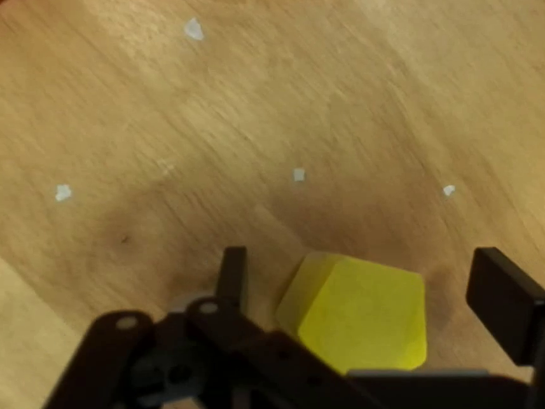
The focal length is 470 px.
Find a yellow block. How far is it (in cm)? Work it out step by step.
Pixel: (351, 310)
Opposite edges: (282, 299), (424, 334)
Size in pixels = sqrt((424 - 282)^2 + (334 - 299)^2) = 146 px
Actual size: about 5.8 cm
Depth = focal length * actual size / size in pixels = 470 * 5.8 / 146 = 18.7 cm
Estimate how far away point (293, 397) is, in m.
0.081
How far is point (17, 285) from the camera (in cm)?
18.2
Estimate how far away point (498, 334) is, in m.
0.144
